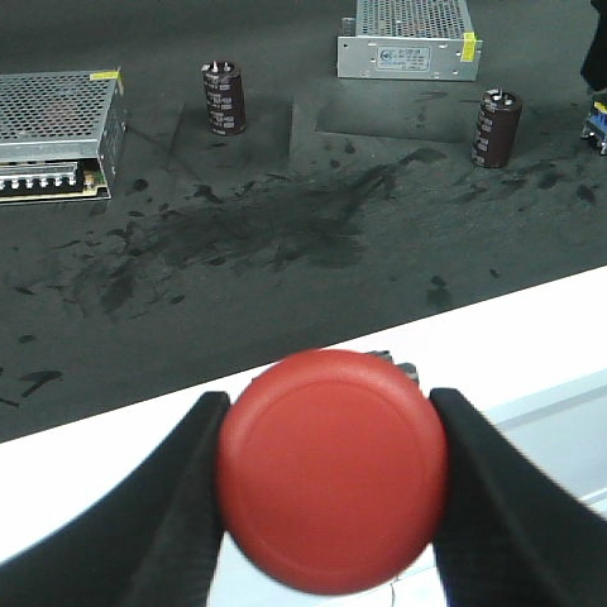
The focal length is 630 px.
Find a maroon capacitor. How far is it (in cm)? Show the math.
Position in the image: (501, 108)
Edge pixels: (486, 165), (505, 92)
Apparent span = sqrt((505 - 486)**2 + (165 - 92)**2) = 75 px
Real span ~ 5.4 cm
Depth = focal length * real span / apparent span = 630 * 5.4 / 75 = 45.4 cm
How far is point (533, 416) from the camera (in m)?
0.34
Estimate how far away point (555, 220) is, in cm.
43.8
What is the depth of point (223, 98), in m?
0.49
